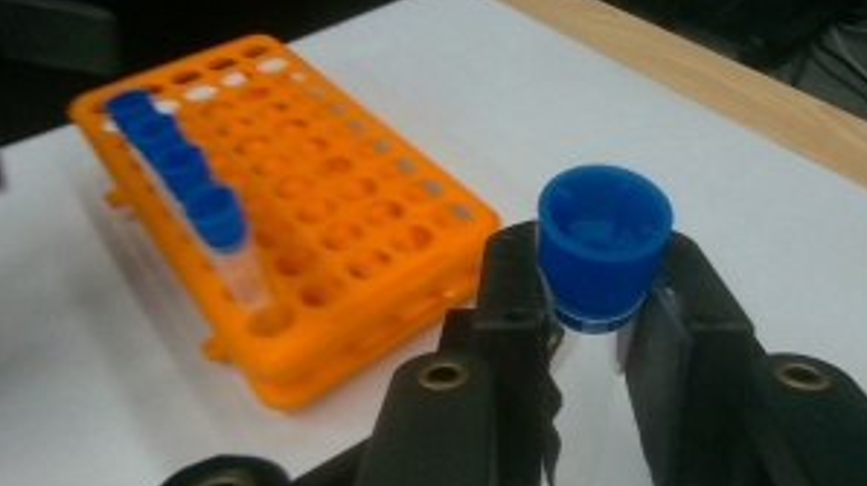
### A snug case is made for the blue cap near (606,213) and another for the orange rack near (370,228). Which case should the gripper reach for to store the blue cap near (606,213), the smaller box or the bigger box?
the smaller box

### If I'm setting the orange rack near (370,228) down, will it need less room than the blue cap near (606,213)?
no

